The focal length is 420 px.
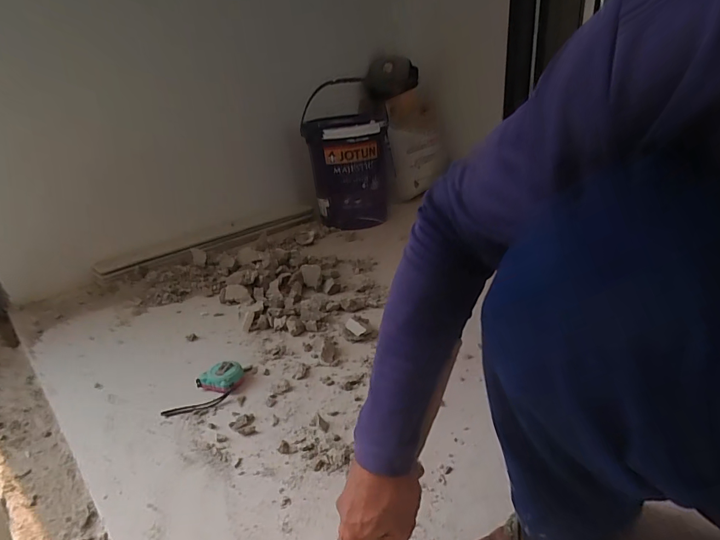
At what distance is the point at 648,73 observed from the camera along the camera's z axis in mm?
191

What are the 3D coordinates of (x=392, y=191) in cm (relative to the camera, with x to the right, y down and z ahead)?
(13.7, -33.3, 181.0)

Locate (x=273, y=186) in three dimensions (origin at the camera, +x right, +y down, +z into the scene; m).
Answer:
(-0.328, -0.316, 1.602)

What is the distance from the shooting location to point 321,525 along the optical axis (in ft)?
1.73

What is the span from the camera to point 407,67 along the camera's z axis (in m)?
1.94

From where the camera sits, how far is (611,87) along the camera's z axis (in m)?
0.20

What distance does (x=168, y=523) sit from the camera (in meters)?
0.54

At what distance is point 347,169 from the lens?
1480 millimetres

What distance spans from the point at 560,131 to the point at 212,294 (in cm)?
105.2

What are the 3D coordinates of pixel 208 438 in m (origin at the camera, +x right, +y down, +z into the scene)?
(-0.242, 0.269, 0.671)

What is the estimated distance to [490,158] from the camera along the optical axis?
13.17 inches

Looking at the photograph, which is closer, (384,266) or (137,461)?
(137,461)

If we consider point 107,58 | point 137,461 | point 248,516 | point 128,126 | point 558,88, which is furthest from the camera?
point 128,126

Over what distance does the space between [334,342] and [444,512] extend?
1.420 feet

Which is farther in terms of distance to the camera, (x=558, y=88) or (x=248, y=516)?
(x=248, y=516)

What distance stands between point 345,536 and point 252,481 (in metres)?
0.23

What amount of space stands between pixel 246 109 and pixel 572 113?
3.687 ft

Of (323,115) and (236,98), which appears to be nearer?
(236,98)

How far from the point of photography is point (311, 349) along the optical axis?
0.88 metres

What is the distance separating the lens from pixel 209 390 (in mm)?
769

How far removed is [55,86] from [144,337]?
0.59 metres

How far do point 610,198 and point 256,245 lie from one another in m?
1.18

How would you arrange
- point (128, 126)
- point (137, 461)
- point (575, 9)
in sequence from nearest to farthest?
point (137, 461) → point (128, 126) → point (575, 9)
